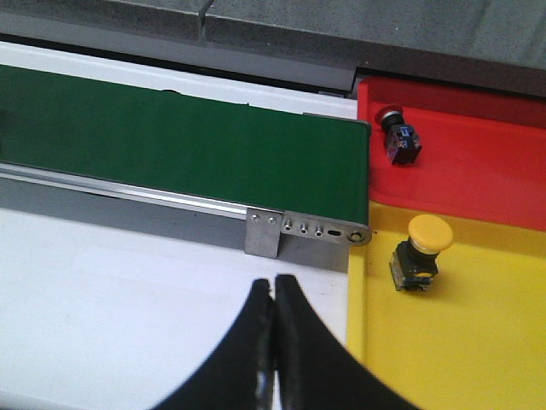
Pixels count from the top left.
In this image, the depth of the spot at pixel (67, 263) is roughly 40.7cm.
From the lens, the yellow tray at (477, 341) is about 37.5cm away.
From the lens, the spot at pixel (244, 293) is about 39.8cm away.
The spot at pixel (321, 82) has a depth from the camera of 63.2cm.
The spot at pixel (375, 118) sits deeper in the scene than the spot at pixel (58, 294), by 17.7cm.
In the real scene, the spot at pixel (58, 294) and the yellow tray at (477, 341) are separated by 37.7cm, point to point.
